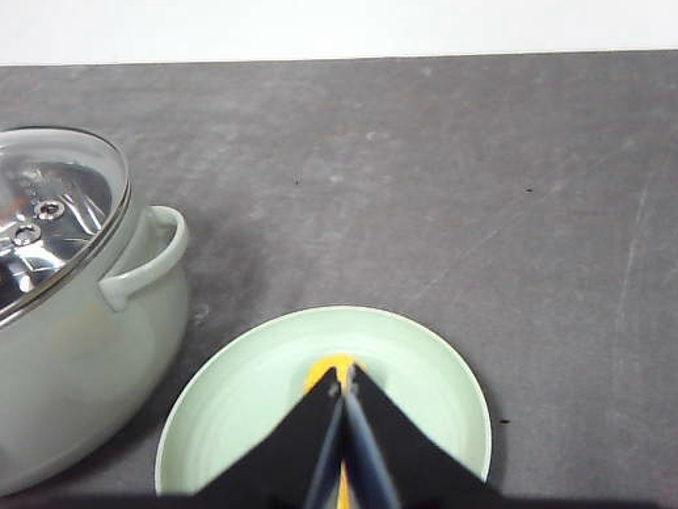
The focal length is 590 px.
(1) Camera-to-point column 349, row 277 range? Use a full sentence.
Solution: Point column 349, row 277 sits 48.7 cm from the camera.
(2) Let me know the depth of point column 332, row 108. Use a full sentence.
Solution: In this image, the depth of point column 332, row 108 is roughly 70.8 cm.
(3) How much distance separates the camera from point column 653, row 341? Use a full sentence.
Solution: The distance between the camera and point column 653, row 341 comes out to 39.4 cm.
